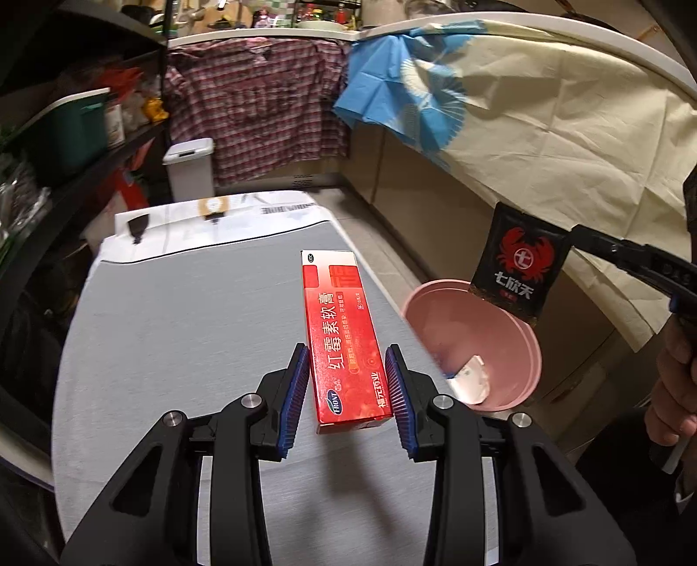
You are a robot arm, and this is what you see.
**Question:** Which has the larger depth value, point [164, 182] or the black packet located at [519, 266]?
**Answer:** Point [164, 182]

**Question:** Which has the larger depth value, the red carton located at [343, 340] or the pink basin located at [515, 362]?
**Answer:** The pink basin

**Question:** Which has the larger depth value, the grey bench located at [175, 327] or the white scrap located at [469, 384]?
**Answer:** The white scrap

